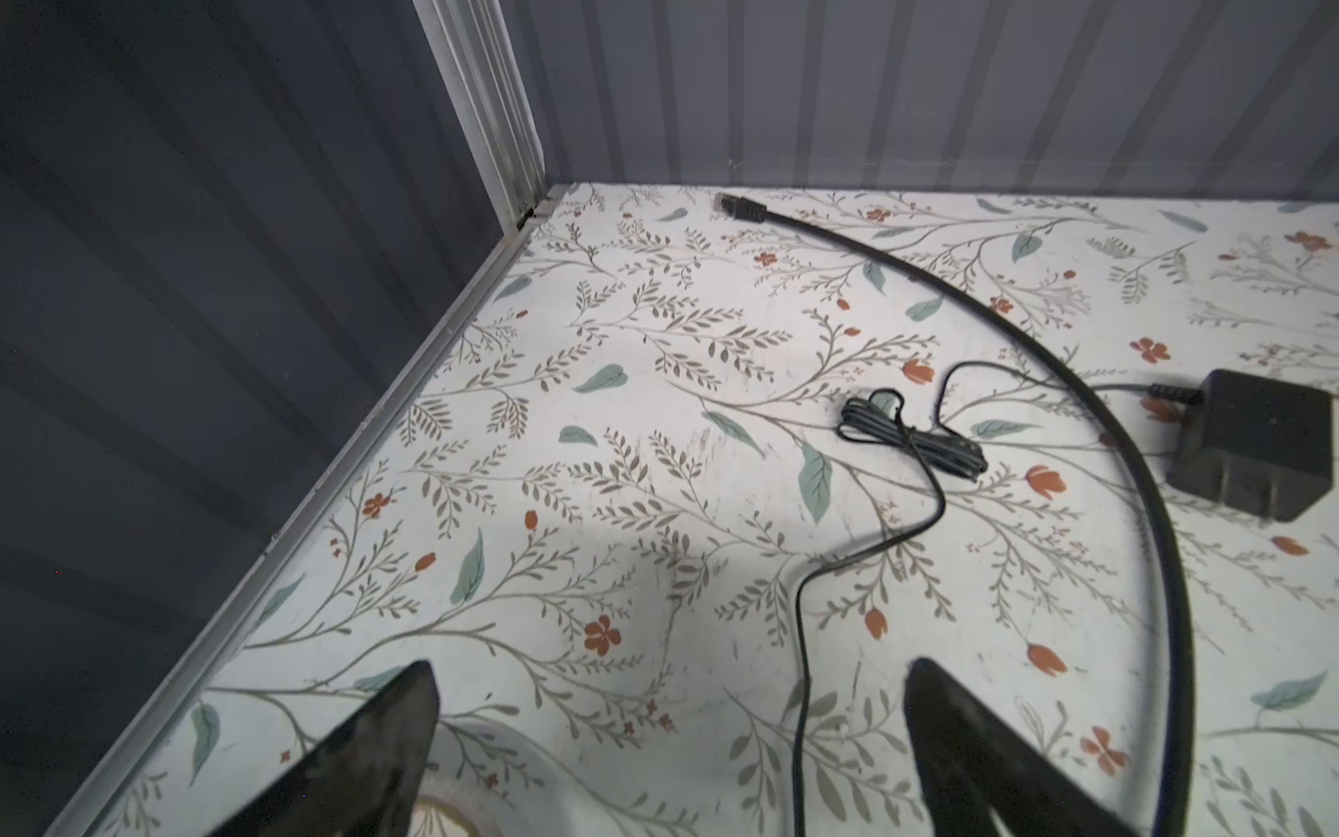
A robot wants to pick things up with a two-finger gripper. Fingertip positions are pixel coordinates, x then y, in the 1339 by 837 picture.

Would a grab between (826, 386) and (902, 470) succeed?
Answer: No

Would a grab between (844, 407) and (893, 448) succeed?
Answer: No

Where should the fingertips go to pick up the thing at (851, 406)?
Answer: [[826, 416], [997, 472]]

